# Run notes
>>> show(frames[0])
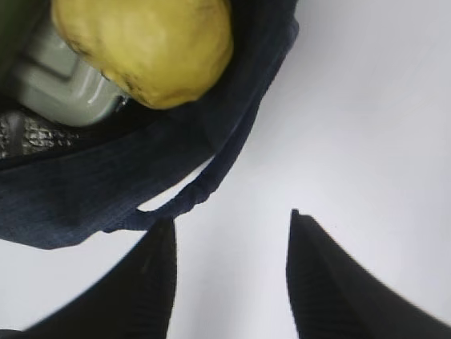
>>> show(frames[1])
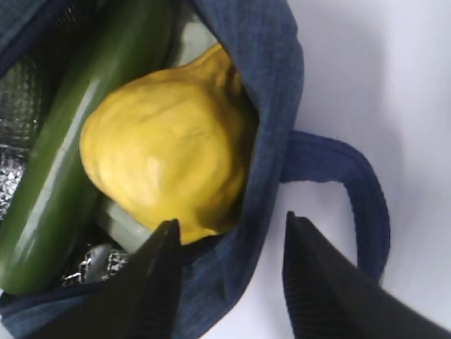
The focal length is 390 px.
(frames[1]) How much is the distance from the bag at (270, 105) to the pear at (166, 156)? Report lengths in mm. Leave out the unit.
37

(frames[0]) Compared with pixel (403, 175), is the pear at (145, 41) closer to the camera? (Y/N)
Y

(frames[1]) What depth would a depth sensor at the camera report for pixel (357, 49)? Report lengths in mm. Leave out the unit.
223

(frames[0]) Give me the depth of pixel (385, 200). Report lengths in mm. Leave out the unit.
280

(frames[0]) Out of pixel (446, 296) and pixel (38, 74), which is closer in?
pixel (38, 74)

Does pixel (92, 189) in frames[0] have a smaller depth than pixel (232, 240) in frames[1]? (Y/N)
N

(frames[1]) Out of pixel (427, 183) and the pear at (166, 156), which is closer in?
pear at (166, 156)

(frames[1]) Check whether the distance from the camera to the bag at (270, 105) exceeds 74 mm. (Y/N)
Y

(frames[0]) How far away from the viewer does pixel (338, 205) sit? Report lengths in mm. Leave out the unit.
284

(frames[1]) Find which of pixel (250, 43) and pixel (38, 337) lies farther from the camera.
pixel (250, 43)

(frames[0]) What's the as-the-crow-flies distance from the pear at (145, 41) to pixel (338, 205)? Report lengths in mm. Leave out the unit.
192

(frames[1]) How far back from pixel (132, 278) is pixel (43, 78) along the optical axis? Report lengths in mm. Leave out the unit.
110

